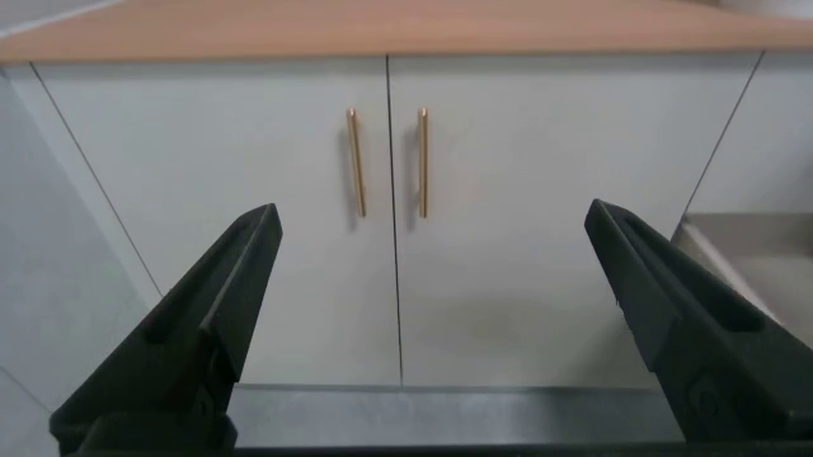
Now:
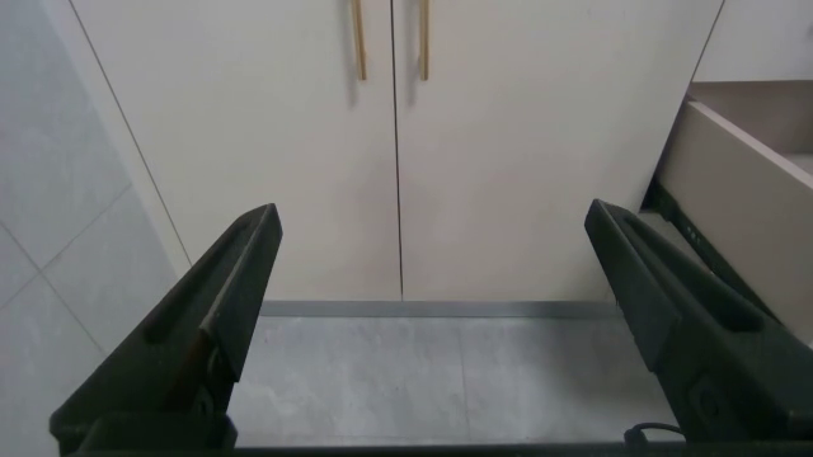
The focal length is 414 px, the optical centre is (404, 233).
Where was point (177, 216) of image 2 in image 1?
hidden
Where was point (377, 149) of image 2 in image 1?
[377, 264]
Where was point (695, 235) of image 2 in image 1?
hidden
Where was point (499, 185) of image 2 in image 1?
[498, 293]
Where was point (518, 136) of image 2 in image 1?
[517, 254]
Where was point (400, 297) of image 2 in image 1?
[400, 381]
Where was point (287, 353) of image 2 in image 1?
[289, 430]
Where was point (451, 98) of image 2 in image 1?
[450, 223]
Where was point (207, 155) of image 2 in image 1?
hidden
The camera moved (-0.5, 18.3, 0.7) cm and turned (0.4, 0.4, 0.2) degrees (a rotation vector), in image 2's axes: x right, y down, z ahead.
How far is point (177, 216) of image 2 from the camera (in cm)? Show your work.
In image 1: hidden, so can't triangulate
Estimated depth ≈ 71.9 cm
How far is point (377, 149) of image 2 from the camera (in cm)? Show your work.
In image 1: (377, 264)
Lens distortion: small
With the camera's turn undone = (377, 264) rotated by (-0.4, -0.4, -0.2) degrees = (374, 267)
Parallax in y = 267 - 149 = 118 px
Pixels from centre = 267 - 233 = 34 px
Depth = (focal length * move down - pixels from centre * move ahead) / parallax = (414 * 18.3 - 34 * 0.7) / 118 = (7576.2 - 23.8) / 118 = 7552.4 / 118 = 64.0 cm
